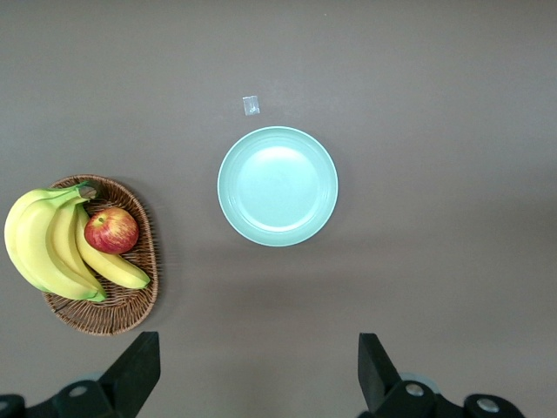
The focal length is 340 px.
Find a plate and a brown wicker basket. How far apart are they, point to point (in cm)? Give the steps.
Plate: pixel (277, 186), depth ~ 57.2 cm
Brown wicker basket: pixel (124, 308), depth ~ 59.7 cm
Offset across the image ~ 34.6 cm
Depth offset = 59.7 - 57.2 = 2.5 cm
Total distance = sqrt(offset across the image**2 + depth offset**2) = sqrt(34.6**2 + 2.5**2) = 34.7 cm
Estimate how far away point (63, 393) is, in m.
0.103
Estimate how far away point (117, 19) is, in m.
0.543
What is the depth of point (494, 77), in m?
0.547
